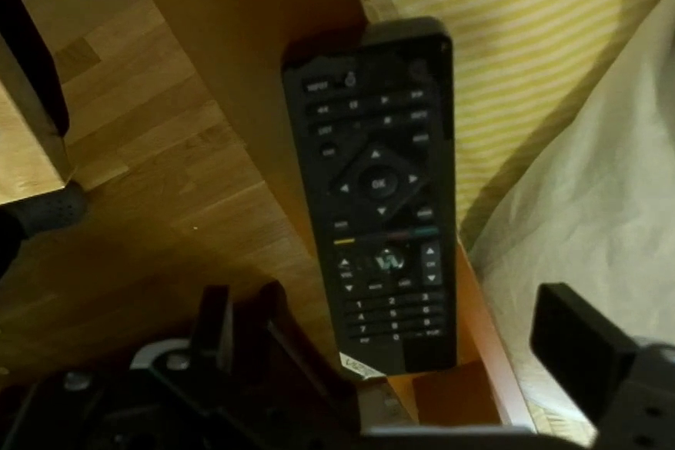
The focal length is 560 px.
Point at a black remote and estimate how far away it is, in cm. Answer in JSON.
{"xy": [367, 78], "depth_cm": 18.2}
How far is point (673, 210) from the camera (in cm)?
25.8
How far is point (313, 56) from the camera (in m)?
0.18
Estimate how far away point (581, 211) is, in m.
0.29
